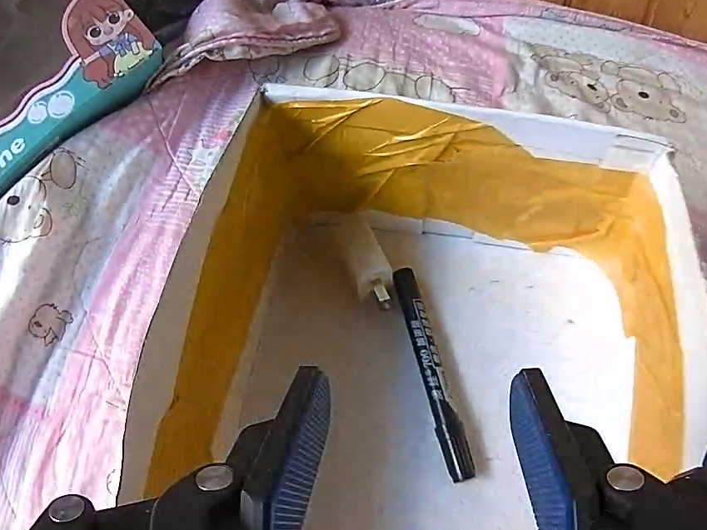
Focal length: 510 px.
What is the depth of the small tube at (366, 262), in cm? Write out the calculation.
Real size ≈ 6.4 cm
Endpoints: (348, 215), (385, 309)
Size in pixels = √((385 − 348)² + (309 − 215)²) = 101 px
Distance = focal length × real size ÷ size in pixels = 510 × 6.4 ÷ 101 = 32.3 cm
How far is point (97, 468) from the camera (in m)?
0.251
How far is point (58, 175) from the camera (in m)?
0.318
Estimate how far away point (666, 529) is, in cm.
6.3
